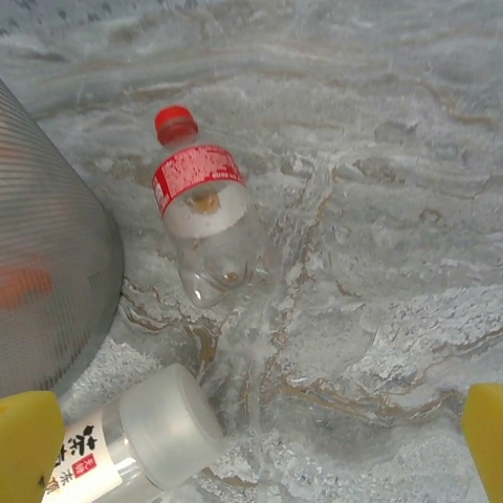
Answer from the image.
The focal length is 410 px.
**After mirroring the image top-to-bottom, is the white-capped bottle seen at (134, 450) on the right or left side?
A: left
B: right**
A

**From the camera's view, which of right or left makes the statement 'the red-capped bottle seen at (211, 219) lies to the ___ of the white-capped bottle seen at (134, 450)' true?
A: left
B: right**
B

